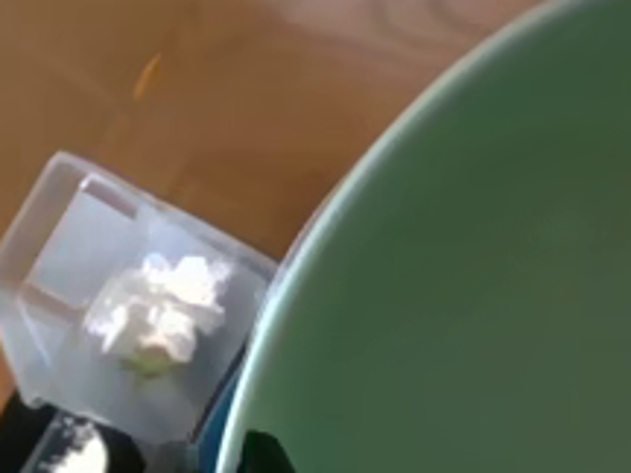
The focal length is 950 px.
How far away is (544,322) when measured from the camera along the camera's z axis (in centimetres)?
13.6

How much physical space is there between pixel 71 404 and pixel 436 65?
0.283 m

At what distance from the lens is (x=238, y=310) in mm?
555

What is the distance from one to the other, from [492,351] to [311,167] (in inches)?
19.17

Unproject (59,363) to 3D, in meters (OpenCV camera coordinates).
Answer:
(-0.166, 0.082, 0.604)

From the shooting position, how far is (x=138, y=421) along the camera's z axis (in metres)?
0.547

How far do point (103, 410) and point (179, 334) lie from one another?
0.062m

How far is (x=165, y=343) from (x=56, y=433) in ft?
0.733

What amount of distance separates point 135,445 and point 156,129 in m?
0.509

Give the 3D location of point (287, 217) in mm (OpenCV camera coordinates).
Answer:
(-20, -13, 608)

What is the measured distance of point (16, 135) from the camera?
3.529 feet

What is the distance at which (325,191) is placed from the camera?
1.915ft

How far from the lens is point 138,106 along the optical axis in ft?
3.639

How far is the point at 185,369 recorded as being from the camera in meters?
0.553

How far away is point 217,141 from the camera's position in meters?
0.800

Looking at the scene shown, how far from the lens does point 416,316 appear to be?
0.127 meters

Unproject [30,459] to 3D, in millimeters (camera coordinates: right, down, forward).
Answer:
(-231, 180, 754)
